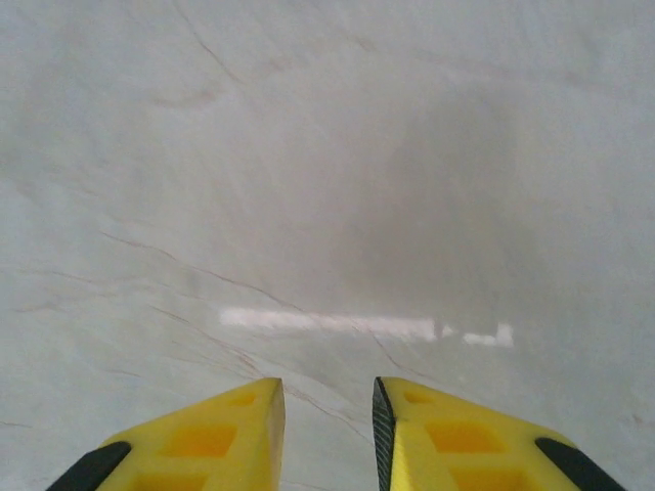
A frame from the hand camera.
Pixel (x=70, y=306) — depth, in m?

Its depth is about 0.165m.

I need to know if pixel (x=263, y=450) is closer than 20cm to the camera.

yes

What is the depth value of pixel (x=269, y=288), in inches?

Roughly 5.3in from the viewpoint.

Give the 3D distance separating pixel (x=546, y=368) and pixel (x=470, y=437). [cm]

My estimate is 5.8cm.

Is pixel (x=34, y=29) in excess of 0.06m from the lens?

yes

